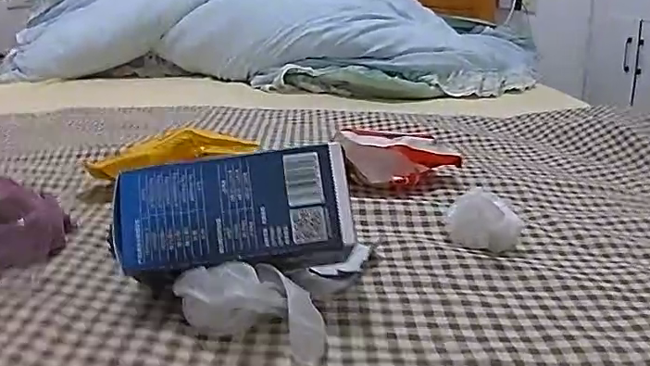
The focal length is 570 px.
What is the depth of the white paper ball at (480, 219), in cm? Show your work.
Real span ≈ 6.1 cm
Opposite edges: (446, 211), (523, 230)
Apparent span = √((523 - 446)² + (230 - 211)²) = 79 px
Distance from the camera = focal length · real span / apparent span = 570 · 6.1 / 79 = 44.0 cm
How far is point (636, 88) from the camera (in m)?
1.731
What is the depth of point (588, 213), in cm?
51.8
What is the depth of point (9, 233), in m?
0.329
